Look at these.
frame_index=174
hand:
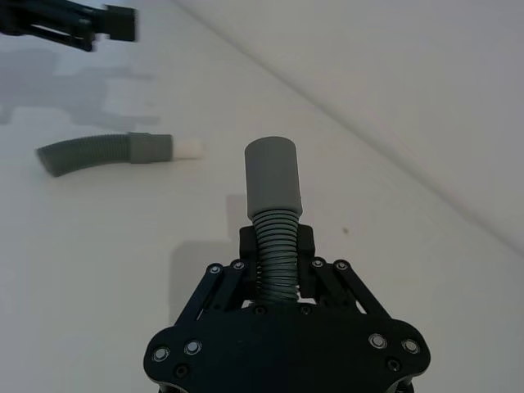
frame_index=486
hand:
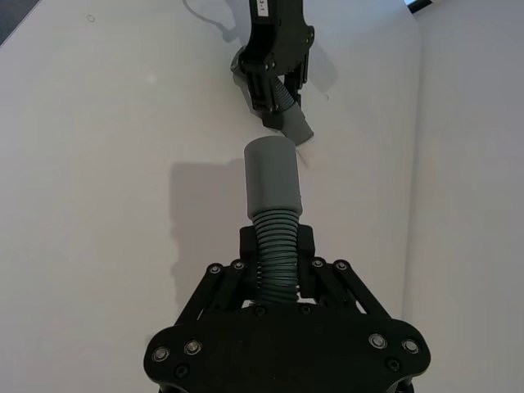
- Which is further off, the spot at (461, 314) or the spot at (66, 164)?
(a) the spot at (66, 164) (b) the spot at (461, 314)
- b
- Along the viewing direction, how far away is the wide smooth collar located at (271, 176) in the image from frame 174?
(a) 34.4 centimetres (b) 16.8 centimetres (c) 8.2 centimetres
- b
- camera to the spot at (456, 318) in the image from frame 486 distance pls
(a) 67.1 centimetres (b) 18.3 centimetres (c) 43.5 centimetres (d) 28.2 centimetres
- c
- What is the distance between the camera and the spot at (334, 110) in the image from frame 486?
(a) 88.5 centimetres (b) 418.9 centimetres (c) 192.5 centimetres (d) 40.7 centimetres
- d
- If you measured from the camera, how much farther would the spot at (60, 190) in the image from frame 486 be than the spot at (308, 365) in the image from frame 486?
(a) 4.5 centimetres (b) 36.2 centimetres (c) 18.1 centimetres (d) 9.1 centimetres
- d
